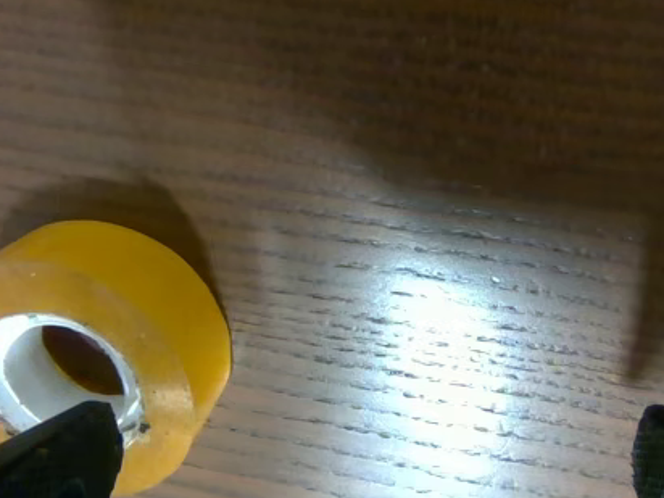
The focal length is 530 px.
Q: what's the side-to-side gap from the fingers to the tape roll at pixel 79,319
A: left 4.8cm
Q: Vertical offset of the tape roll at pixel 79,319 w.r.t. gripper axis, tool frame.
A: up 2.3cm
